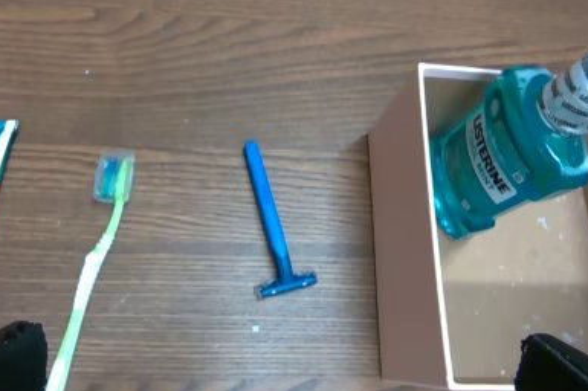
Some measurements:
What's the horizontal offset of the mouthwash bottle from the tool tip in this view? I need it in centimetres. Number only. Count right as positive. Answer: 12.4
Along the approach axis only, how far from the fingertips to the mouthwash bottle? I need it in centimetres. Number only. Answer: 17.2
